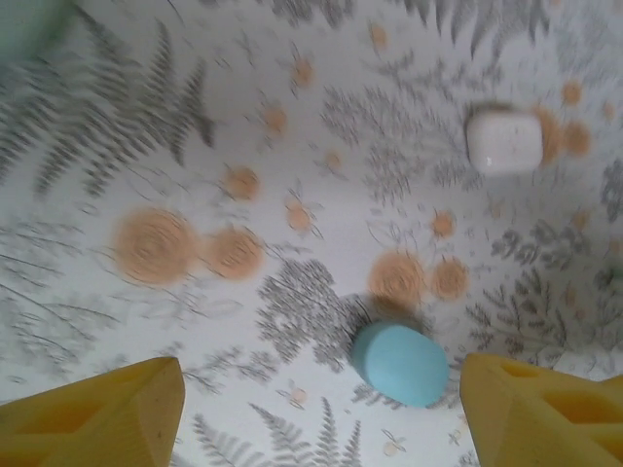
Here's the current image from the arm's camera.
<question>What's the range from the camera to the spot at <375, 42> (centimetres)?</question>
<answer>24.9</answer>
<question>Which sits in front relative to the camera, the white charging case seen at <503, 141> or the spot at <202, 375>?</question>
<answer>spot at <202, 375></answer>
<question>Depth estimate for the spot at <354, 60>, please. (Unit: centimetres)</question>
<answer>24.3</answer>
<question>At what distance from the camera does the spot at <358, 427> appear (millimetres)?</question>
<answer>231</answer>
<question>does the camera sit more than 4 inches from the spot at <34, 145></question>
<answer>yes</answer>
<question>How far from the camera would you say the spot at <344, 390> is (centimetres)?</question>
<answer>22.9</answer>
